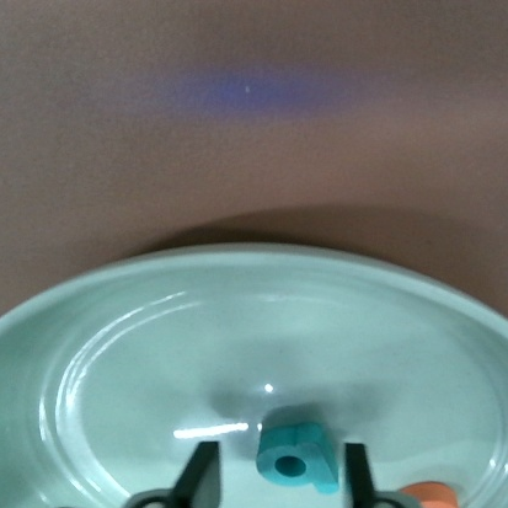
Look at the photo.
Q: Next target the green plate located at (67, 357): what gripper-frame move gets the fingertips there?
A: The move that takes the tool tip to the green plate located at (67, 357), in its own frame, is 2.4 inches to the left, 1.8 inches up and 0.8 inches back.
